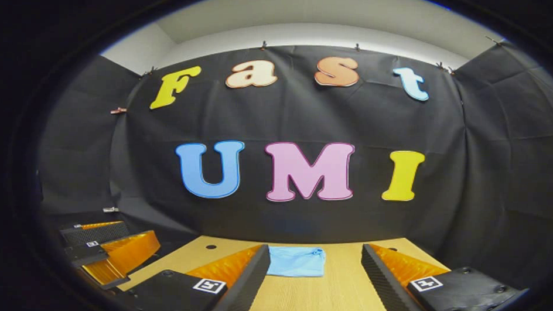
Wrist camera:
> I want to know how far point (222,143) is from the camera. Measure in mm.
The camera sees point (222,143) at a depth of 756 millimetres.
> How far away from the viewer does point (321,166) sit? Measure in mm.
The camera is separated from point (321,166) by 692 millimetres.
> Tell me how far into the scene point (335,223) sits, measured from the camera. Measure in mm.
The depth of point (335,223) is 710 millimetres.
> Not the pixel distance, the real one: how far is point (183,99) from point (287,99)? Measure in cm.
The vector from point (183,99) to point (287,99) has a length of 53.7 centimetres.
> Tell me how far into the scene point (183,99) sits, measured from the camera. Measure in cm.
The range from the camera to point (183,99) is 75.0 centimetres.
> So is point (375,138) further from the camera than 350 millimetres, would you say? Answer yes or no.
yes
